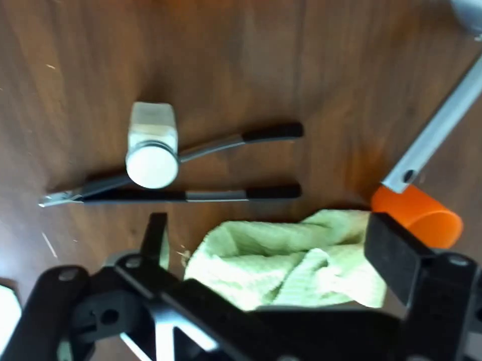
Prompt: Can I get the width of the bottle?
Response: Looks like 4.3 cm.

